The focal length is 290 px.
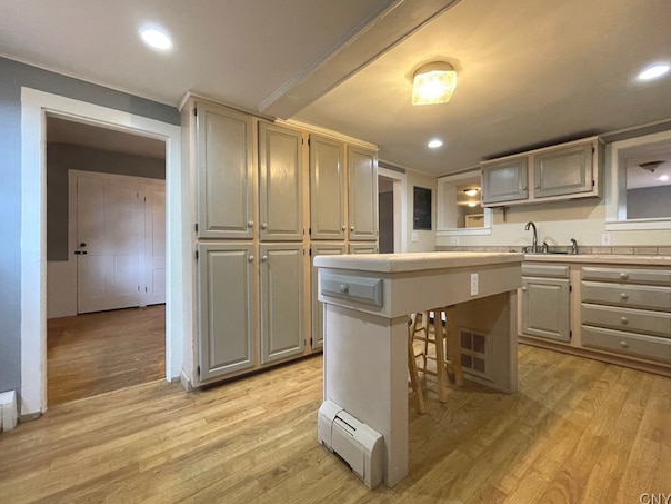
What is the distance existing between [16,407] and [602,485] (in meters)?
3.02

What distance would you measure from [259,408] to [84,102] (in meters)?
2.28

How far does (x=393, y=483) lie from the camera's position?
1.25m

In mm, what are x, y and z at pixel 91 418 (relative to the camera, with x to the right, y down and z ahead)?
(-1476, 1007, 1739)

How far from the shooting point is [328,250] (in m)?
2.77

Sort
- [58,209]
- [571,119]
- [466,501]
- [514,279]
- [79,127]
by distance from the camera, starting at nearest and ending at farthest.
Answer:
[466,501]
[514,279]
[571,119]
[79,127]
[58,209]

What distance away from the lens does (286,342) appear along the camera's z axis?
8.09 ft

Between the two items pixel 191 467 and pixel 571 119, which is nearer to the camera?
pixel 191 467

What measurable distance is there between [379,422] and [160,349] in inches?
98.8

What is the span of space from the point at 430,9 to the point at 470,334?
2026 mm

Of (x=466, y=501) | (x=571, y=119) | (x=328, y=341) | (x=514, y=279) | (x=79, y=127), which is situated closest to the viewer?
(x=466, y=501)

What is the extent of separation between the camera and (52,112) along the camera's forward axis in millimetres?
1764

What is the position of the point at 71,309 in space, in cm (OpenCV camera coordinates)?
(-376, 82, 407)

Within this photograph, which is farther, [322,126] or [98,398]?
[322,126]

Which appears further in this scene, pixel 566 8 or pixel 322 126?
pixel 322 126

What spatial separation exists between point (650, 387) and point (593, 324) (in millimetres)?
586

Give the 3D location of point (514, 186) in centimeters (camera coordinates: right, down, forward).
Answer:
(205, -75, 329)

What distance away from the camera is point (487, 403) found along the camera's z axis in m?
1.89

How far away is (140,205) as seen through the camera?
4.63 m

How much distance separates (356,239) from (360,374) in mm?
1777

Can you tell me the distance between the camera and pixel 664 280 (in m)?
2.27

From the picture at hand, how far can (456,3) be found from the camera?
121 centimetres

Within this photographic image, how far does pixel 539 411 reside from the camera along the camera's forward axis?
1799 mm
